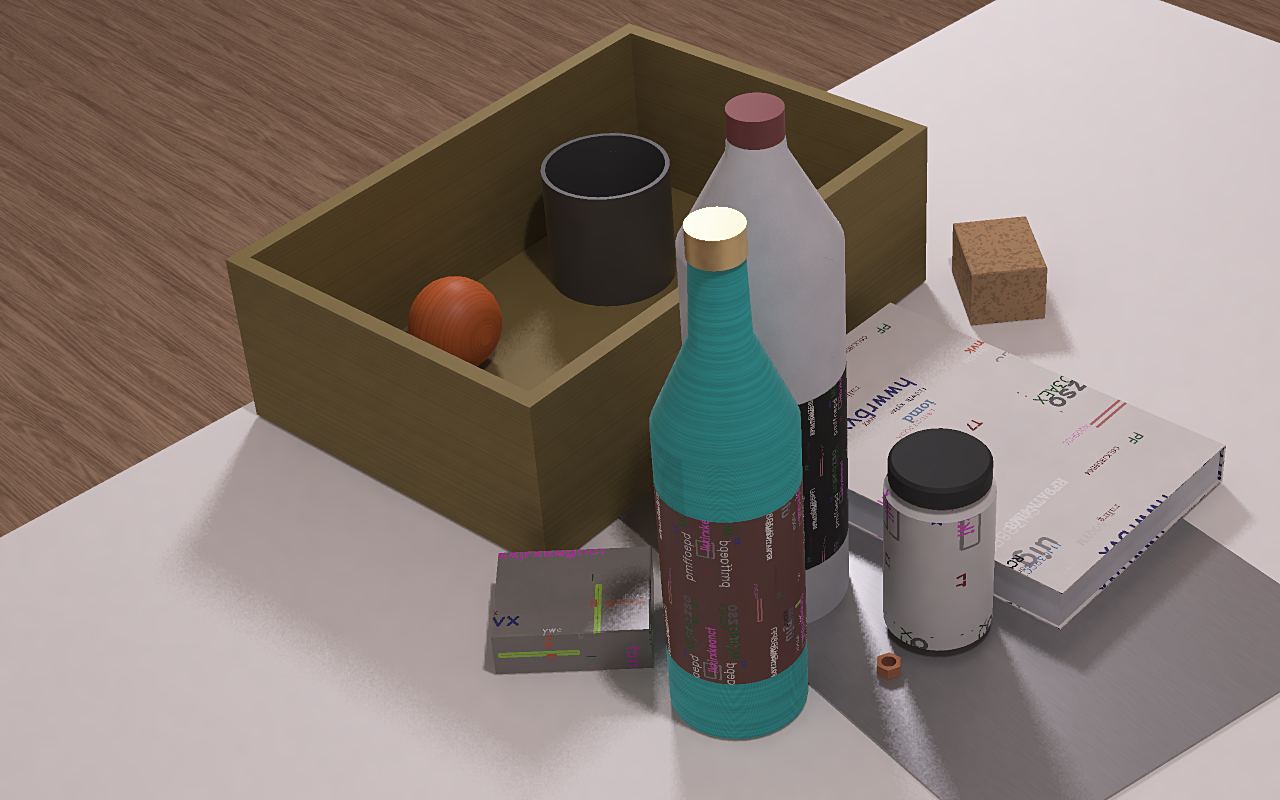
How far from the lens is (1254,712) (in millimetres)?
1222

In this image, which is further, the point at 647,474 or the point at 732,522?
the point at 647,474

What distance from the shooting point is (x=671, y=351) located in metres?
1.365

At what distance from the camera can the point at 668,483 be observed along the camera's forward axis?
1.143 metres

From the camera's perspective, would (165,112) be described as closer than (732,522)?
No

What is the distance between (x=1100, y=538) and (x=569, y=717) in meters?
0.317

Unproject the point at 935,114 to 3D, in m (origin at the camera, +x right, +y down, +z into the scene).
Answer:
(0.226, -0.218, 1.754)

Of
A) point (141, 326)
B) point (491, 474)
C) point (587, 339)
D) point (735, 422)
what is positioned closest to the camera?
point (735, 422)

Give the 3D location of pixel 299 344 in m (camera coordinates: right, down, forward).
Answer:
(-0.210, -0.034, 1.413)

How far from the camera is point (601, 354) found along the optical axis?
51.75 inches

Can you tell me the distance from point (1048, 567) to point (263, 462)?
1.642ft

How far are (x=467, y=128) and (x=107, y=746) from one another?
49.7cm

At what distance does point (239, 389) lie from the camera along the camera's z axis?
263.6cm

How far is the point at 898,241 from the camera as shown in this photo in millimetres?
1523

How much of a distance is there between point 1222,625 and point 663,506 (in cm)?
34.1

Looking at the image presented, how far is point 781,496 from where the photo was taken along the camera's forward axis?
3.748 feet

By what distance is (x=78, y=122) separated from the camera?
3.174 meters

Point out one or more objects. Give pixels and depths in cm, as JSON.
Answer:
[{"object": "book", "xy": [1045, 446], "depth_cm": 137.0}, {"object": "bottle", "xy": [729, 504], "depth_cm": 113.2}]
